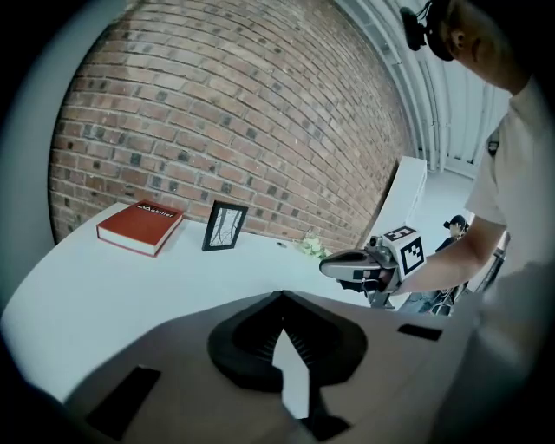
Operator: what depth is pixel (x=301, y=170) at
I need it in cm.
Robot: Seen from the camera, pixel (x=301, y=170) lies at a depth of 61.7 centimeters.
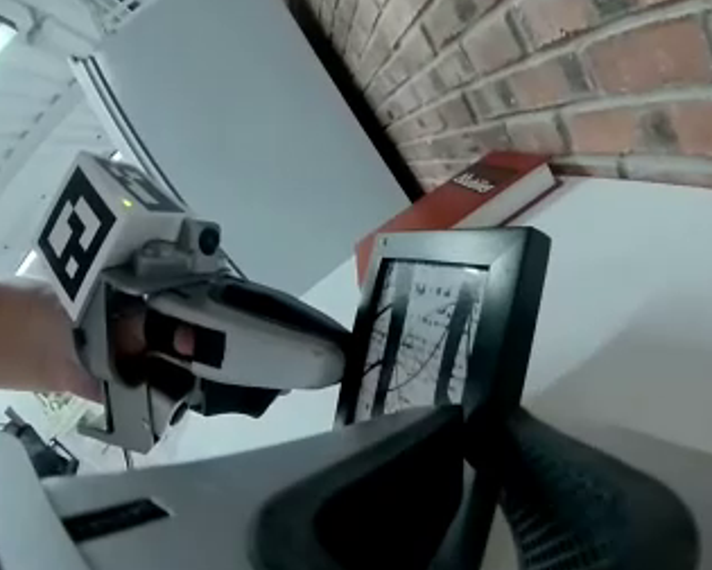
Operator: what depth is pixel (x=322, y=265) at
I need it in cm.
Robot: Seen from the camera, pixel (x=322, y=265) lies at a depth of 98.6 centimeters.
